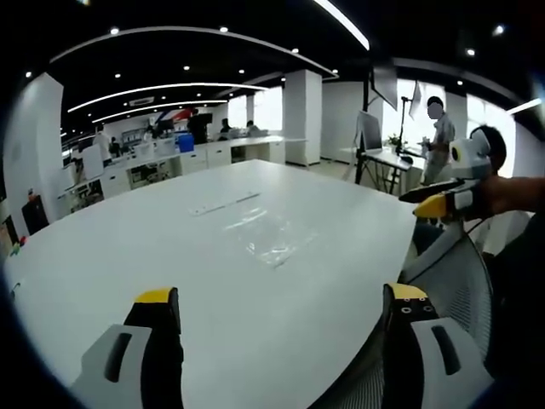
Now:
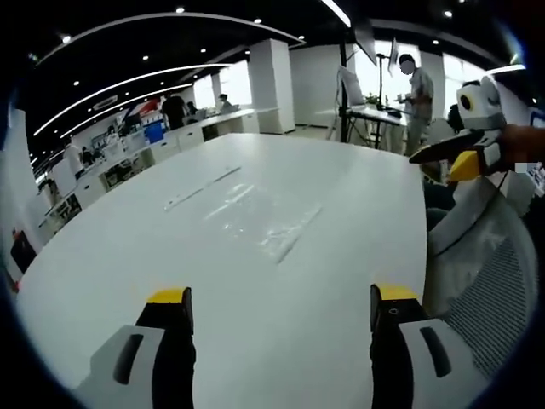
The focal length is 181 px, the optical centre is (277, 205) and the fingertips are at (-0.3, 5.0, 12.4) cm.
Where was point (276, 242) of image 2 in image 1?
[275, 255]
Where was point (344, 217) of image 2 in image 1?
[335, 246]
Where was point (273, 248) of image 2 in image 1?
[271, 259]
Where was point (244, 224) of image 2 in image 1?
[253, 239]
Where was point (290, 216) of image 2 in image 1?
[293, 238]
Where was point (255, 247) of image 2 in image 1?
[256, 258]
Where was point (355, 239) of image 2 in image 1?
[338, 263]
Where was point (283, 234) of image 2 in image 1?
[282, 250]
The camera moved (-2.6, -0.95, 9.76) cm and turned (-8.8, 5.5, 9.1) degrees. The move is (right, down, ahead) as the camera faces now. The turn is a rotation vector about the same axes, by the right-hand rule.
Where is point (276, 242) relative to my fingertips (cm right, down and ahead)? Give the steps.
Match in image 1: (275, 255)
Lens distortion: too large to triangulate
Depth by eye ≈ 31.0 cm
Right of the camera ≈ -0.2 cm
Down from the camera ≈ 6.5 cm
Offset = (right, down, depth) - fingertips = (-0.2, 6.5, 31.0) - (-0.3, 5.0, 12.4) = (0.1, 1.5, 18.6) cm
If I closed now, would that point be between the fingertips? no
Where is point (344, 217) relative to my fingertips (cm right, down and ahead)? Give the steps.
Match in image 1: (335, 246)
Lens distortion: small
Without the rotation = (335, 246) rotated by (8.8, -5.5, -9.1) degrees = (319, 209)
Shift in x = 319 - 344 = -25 px
Pixels from centre = 319 - 277 = 42 px
Depth = (focal length × move right - pixels from centre × move ahead) / shift = (181 × (-2.6) - 42 × 9.76) / (-25) = (-470.6 - 409.92) / (-25) = -880.52 / (-25) = 35.2 cm
Right of the camera ≈ 13.6 cm
Down from the camera ≈ 2.6 cm
Offset = (right, down, depth) - fingertips = (13.6, 2.6, 35.2) - (-0.3, 5.0, 12.4) = (13.9, -2.4, 22.8) cm
If I closed now, would that point be between the fingertips? no
